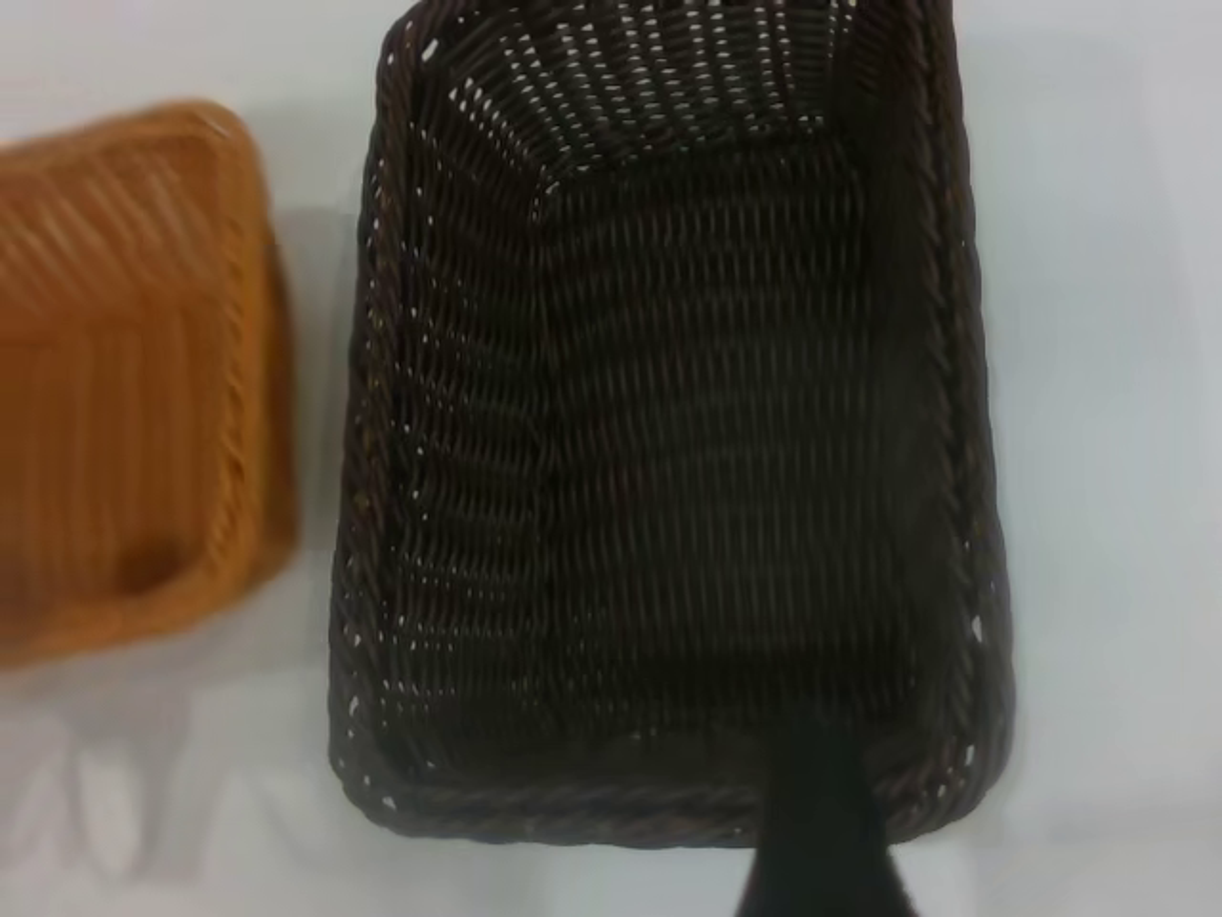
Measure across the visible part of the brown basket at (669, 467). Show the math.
Actual size ≈ 18.9 cm
Edge pixels: (348, 423), (986, 423)
Size in pixels = 986 − 348 = 638 px
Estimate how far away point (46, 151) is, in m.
0.45
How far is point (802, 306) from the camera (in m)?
0.42
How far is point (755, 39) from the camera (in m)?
0.41
